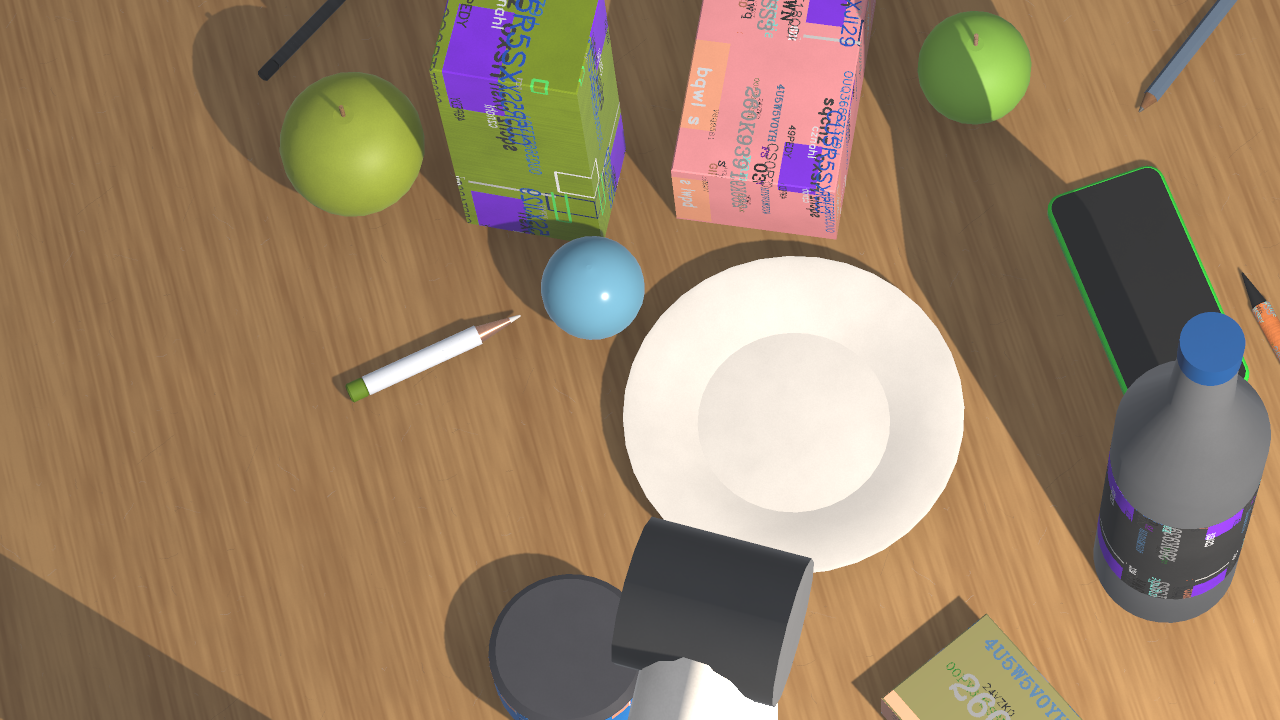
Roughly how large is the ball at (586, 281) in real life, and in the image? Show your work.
Actual size ≈ 5.6 cm
Endpoints: (556, 251), (629, 324)
Size in pixels = √((629 − 556)² + (324 − 251)²) = 103 px
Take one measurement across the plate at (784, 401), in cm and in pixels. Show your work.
Actual size ≈ 18.4 cm
Endpoints: (639, 350), (955, 462)
Size in pixels = √((955 − 639)² + (462 − 350)²) = 335 px
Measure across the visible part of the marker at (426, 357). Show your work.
Actual size ≈ 10.3 cm
Endpoints: (349, 393), (519, 315)
Size in pixels = √((519 − 349)² + (393 − 315)²) = 187 px
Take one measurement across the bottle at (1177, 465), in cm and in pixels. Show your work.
Actual size ≈ 7.5 cm
Endpoints: (1109, 453), (1260, 480)
Size in pixels = √((1260 − 1109)² + (480 − 453)²) = 153 px
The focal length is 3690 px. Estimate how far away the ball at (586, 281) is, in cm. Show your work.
Distance from the camera = focal length × actual size ÷ size in pixels = 3690 × 5.6 ÷ 103 = 200.6 cm
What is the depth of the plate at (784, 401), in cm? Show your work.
Distance from the camera = focal length × actual size ÷ size in pixels = 3690 × 18.4 ÷ 335 = 202.7 cm
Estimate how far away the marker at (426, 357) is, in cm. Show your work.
Distance from the camera = focal length × actual size ÷ size in pixels = 3690 × 10.3 ÷ 187 = 203.2 cm
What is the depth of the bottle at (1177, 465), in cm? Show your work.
Distance from the camera = focal length × actual size ÷ size in pixels = 3690 × 7.5 ÷ 153 = 180.9 cm
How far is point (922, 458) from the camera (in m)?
1.987
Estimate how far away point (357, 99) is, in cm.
202.1
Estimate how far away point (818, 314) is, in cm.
202.7
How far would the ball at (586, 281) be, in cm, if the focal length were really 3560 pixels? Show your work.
Distance from the camera = focal length × actual size ÷ size in pixels = 3560 × 5.6 ÷ 103 = 193.6 cm
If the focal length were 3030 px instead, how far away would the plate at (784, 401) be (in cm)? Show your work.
Distance from the camera = focal length × actual size ÷ size in pixels = 3030 × 18.4 ÷ 335 = 166.4 cm
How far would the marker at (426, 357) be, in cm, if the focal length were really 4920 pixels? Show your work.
Distance from the camera = focal length × actual size ÷ size in pixels = 4920 × 10.3 ÷ 187 = 271.0 cm
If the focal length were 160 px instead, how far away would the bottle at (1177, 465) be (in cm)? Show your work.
Distance from the camera = focal length × actual size ÷ size in pixels = 160 × 7.5 ÷ 153 = 7.8 cm
